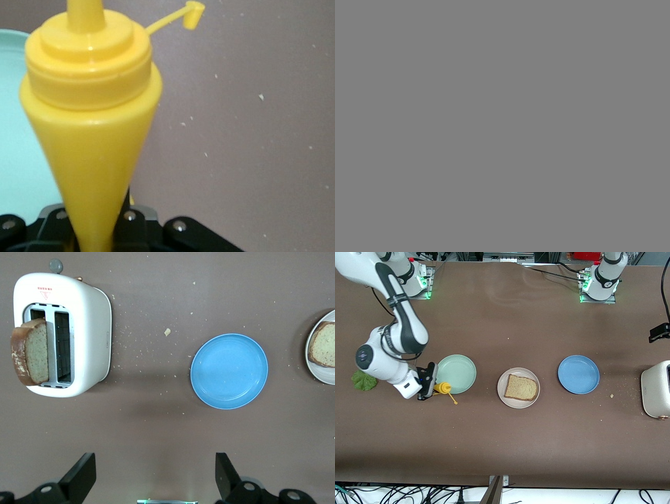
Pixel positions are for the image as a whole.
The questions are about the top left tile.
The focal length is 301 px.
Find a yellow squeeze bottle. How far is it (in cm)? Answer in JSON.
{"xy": [88, 98], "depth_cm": 7.8}
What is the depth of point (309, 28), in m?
0.289
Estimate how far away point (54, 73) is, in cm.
7.6
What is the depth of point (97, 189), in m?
0.095
